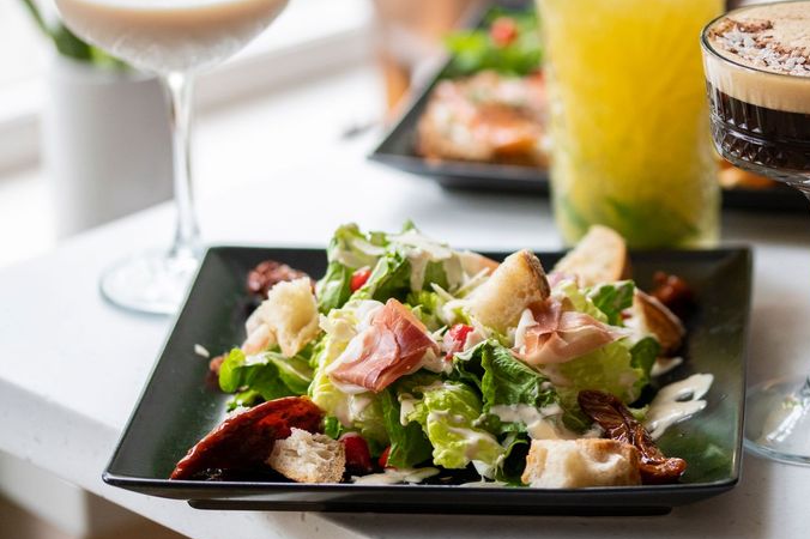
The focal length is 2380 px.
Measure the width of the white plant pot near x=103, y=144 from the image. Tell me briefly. 8cm
